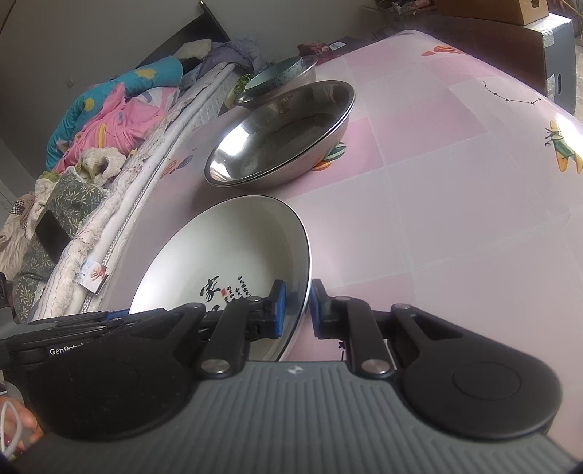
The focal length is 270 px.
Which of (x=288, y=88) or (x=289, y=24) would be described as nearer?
(x=288, y=88)

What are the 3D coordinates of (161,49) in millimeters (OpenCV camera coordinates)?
(-994, -1293, 1550)

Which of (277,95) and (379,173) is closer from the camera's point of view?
(379,173)

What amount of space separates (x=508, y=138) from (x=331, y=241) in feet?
0.576

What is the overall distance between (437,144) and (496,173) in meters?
0.063

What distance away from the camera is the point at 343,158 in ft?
0.852

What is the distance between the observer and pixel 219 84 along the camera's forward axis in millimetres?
1186

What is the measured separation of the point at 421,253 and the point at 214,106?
1199mm

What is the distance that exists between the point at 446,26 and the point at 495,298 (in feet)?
3.576

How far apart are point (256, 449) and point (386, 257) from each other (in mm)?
152

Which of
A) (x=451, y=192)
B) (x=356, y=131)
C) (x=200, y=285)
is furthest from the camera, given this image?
(x=356, y=131)

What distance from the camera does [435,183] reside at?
184mm

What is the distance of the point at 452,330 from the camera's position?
0.216 feet

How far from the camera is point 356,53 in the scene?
0.472m

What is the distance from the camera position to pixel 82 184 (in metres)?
0.549

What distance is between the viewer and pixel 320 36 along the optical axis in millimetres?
1556

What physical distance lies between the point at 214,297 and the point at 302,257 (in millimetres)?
87

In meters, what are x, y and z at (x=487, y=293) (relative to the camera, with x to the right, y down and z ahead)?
(0.105, 0.039, 0.119)

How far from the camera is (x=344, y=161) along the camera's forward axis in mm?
255

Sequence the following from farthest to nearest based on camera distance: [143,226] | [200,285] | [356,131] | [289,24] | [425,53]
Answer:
[289,24], [143,226], [425,53], [356,131], [200,285]

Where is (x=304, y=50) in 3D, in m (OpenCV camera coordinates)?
(0.024, -0.439, 0.595)

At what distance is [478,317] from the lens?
11.5 cm
